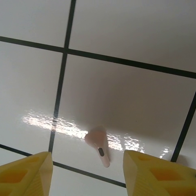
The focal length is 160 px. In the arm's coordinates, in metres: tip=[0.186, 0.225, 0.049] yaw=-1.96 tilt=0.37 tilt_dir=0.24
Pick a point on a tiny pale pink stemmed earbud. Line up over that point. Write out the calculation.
Tiny pale pink stemmed earbud: at (98, 145)
Where the gripper would land: (98, 133)
Offset right in the image ≈ 0.000 m
Offset up in the image ≈ -0.010 m
Image right, in the arm's axes = (cos(yaw), sin(yaw)) = (cos(-1.96), sin(-1.96)) = (-0.379, -0.925)
Image up, in the arm's axes = (-sin(yaw), cos(yaw)) = (0.925, -0.379)
Move = offset right * image right + offset up * image up = 0.000 * (-0.379, -0.925) + (-0.010) * (0.925, -0.379) = (-0.009, 0.004) m
New position = tip + move = (0.186, 0.225) + (-0.009, 0.004) = (0.177, 0.229) m
Distance to move = sqrt((-0.009)^2 + 0.004^2) = 0.010 m
Lined up to begin with (within 0.02 m)? 0.010 < 0.02, so yes
